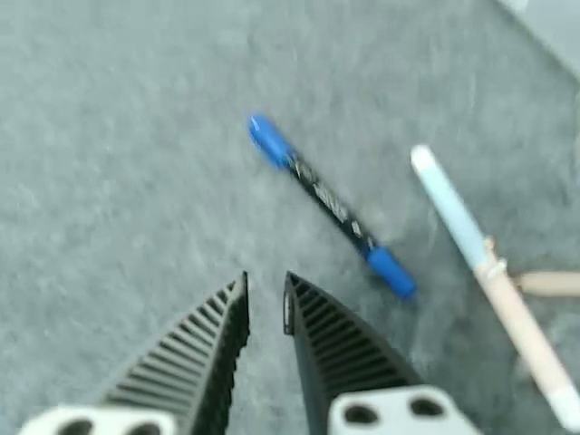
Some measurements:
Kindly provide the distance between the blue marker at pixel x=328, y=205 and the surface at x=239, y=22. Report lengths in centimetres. About 15.4 centimetres
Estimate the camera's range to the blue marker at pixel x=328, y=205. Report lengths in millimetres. About 211 millimetres
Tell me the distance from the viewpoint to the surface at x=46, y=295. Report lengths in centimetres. About 22.9 centimetres
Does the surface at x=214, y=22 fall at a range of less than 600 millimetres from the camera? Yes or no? Yes
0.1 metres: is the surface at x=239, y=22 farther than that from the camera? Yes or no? Yes
